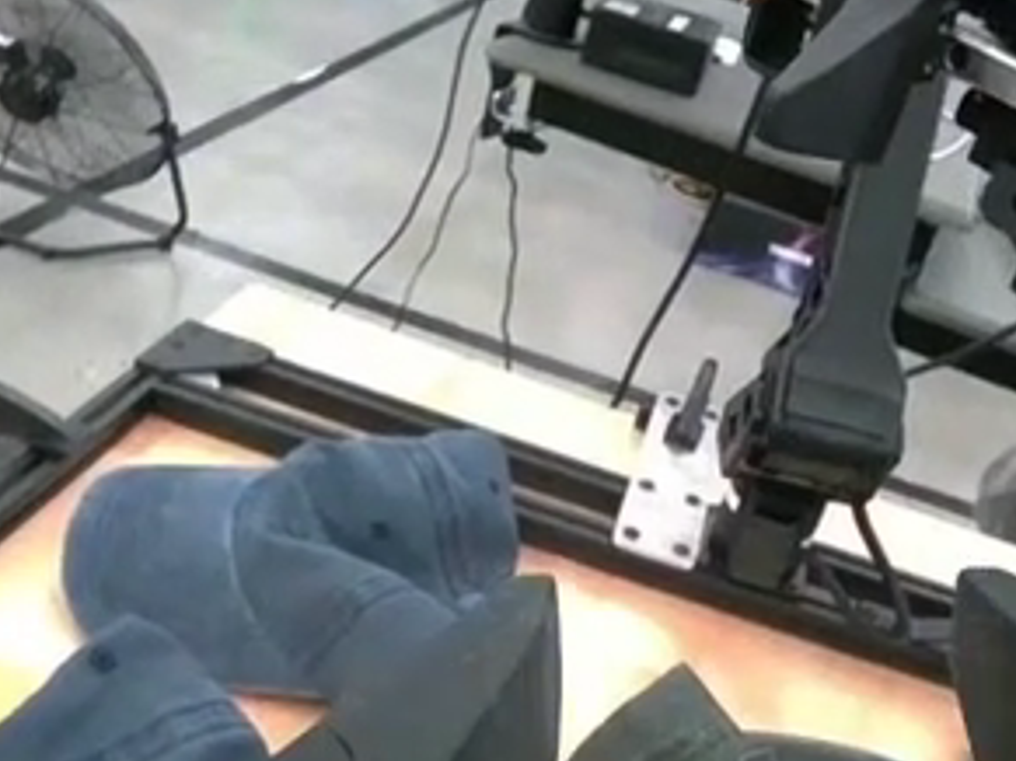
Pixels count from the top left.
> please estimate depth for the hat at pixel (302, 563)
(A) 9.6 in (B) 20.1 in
B
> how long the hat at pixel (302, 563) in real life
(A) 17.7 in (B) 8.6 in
B
